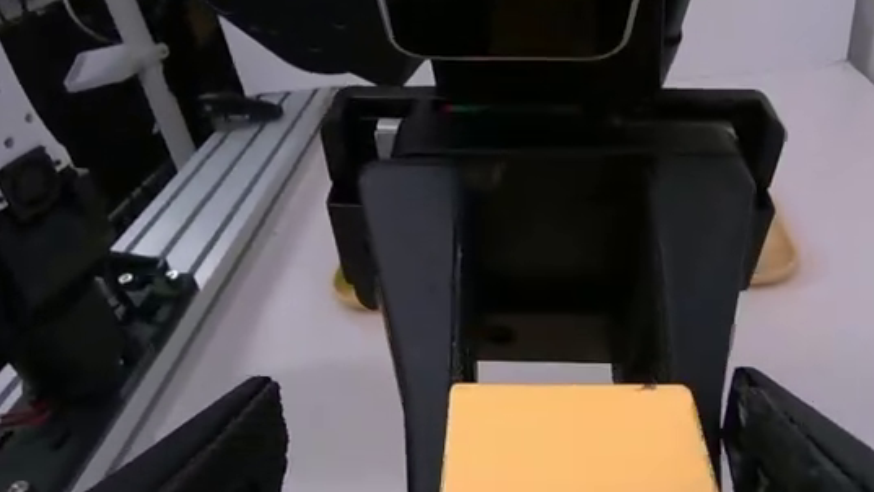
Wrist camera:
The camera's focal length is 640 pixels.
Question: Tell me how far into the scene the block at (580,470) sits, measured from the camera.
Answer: 7.5 centimeters

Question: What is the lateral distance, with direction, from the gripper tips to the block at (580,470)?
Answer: right 0.9 centimeters

